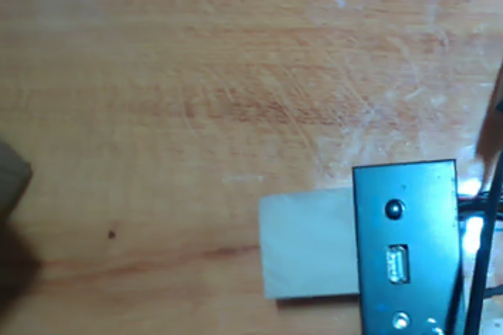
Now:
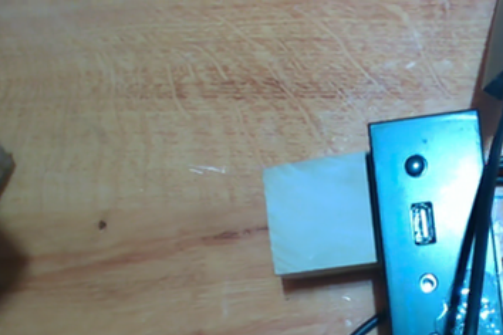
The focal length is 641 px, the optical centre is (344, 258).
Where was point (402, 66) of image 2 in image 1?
[400, 97]
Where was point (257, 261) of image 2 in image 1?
[253, 277]
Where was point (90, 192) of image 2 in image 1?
[101, 203]
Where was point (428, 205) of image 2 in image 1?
[404, 247]
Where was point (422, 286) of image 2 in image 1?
[395, 322]
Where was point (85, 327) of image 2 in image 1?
[93, 330]
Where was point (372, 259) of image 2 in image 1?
[355, 289]
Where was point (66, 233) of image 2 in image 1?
[78, 241]
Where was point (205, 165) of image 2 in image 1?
[209, 184]
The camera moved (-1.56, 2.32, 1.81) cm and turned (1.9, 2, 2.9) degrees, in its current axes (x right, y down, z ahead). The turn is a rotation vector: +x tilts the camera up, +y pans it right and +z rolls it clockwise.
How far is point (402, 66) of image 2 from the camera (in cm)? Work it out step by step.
In image 1: (400, 97)
Lens distortion: small
Without the rotation = (400, 97) rotated by (-1.9, -2, -2.9) degrees = (370, 118)
Disparity in y = 118 - 66 = 52 px
Pixels from centre = 118 - 258 = -140 px
Depth = (focal length * move down - pixels from centre * move ahead) / disparity = (641 * 2.32 - (-140) * 1.81) / 52 = (1487.12 - (-253.4)) / 52 = 1740.52 / 52 = 33.5 cm
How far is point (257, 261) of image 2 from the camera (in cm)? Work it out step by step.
In image 1: (253, 277)
Lens distortion: small
Without the rotation = (253, 277) rotated by (-1.9, -2, -2.9) degrees = (232, 304)
Disparity in y = 304 - 261 = 43 px
Pixels from centre = 304 - 258 = 46 px
Depth = (focal length * move down - pixels from centre * move ahead) / disparity = (641 * 2.32 - 46 * 1.81) / 43 = (1487.12 - 83.26) / 43 = 1403.86 / 43 = 32.6 cm
